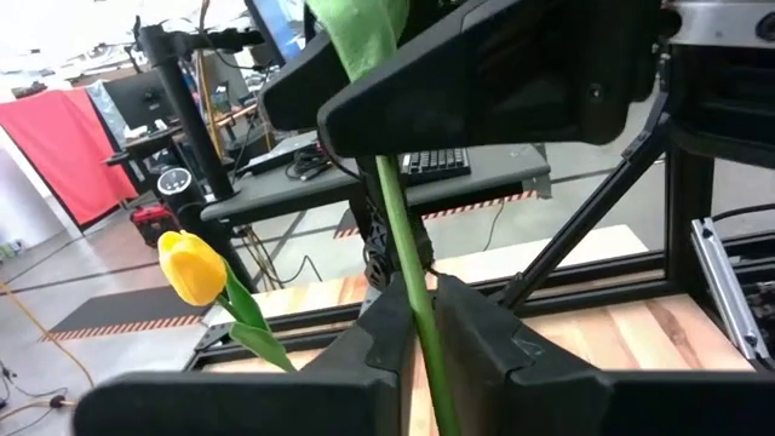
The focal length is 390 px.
### If the photo is rotated 90 degrees clockwise, which ends up farther right: the green leaf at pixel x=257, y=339 or the yellow flower at pixel x=191, y=264?
[A] the yellow flower
[B] the green leaf
[A]

### Relative to the green leaf, is steering to the left a move toward or away from it?
[A] toward
[B] away from
[A]

### With image rows numbered from the top starting at zero, is the row number of the yellow flower at pixel x=191, y=264 larger than that of the green leaf?
[A] no
[B] yes
[A]

